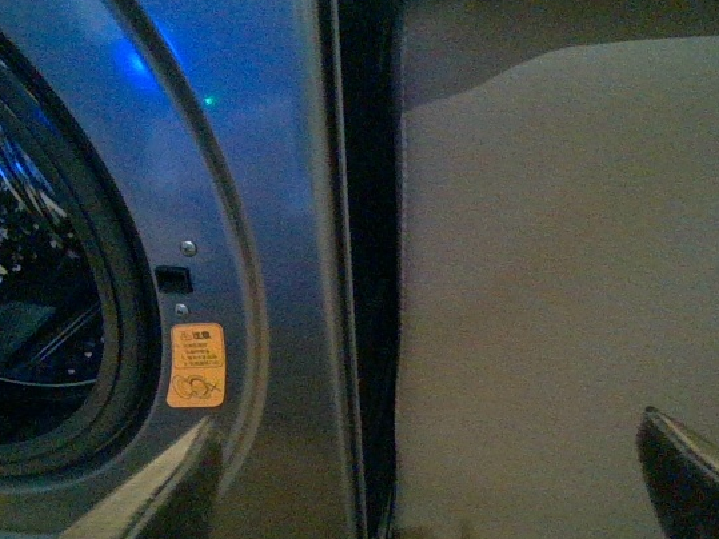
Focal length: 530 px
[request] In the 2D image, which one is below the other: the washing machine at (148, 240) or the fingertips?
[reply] The fingertips.
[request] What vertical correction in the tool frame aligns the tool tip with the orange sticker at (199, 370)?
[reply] 10.3 cm down.
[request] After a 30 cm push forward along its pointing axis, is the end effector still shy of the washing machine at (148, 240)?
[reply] No.
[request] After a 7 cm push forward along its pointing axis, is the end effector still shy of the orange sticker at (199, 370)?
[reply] Yes.
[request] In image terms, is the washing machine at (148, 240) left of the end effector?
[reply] Yes.
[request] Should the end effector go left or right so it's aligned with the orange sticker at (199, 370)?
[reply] Left.
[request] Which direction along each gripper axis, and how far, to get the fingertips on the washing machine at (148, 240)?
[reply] 11.4 cm left / 2.8 cm down / 15.4 cm forward.
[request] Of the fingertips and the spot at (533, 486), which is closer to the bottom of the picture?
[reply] The spot at (533, 486).
